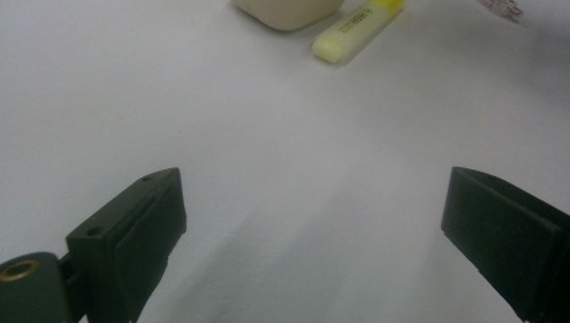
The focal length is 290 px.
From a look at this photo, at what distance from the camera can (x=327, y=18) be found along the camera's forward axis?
0.244 metres

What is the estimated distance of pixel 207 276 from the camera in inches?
4.84

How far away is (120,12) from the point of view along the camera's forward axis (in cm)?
23.2

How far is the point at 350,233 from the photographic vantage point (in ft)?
0.451

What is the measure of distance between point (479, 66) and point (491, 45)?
37mm

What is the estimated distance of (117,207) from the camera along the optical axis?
7.0 cm

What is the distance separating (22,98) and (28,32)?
7.2 cm

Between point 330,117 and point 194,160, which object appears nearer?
point 194,160

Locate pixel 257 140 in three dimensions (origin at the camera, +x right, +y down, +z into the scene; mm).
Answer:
(-16, -12, 166)

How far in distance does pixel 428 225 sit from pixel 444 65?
0.448 feet

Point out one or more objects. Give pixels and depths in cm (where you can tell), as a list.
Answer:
- highlighter [356, 31]: 21.2 cm
- small pinkish scrap [502, 6]

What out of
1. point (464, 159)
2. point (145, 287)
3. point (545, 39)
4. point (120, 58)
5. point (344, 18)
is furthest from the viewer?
point (545, 39)

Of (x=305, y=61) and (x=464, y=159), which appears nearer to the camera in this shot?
(x=464, y=159)

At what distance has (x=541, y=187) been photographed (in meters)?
0.158

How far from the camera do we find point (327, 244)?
13.4 cm

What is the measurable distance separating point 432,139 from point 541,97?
10.0 cm

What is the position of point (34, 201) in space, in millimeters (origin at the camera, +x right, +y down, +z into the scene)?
(-120, 19, 138)

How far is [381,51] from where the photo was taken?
221 mm
